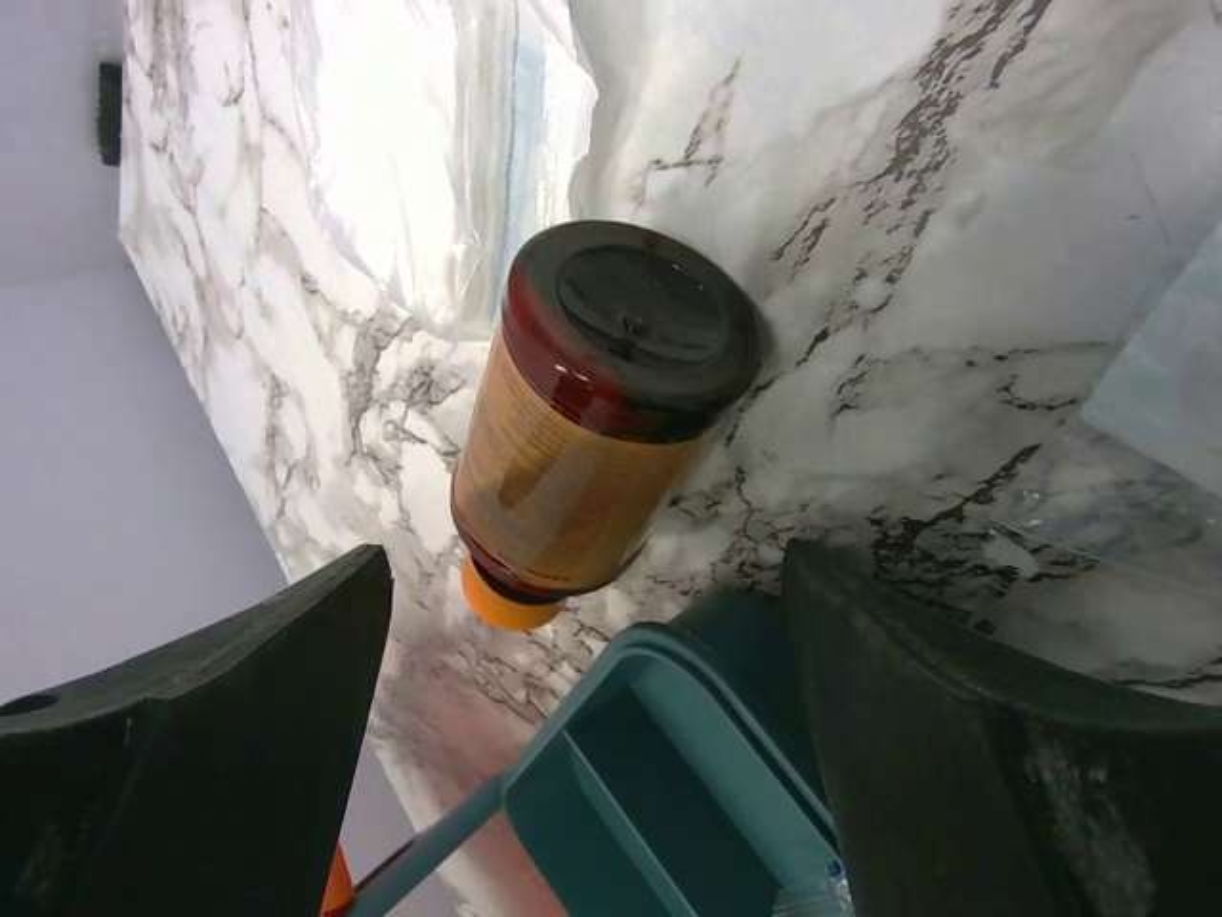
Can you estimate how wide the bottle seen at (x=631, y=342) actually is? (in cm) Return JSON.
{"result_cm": 3.9}

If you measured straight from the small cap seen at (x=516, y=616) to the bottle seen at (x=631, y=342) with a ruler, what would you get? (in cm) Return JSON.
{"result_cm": 9.1}

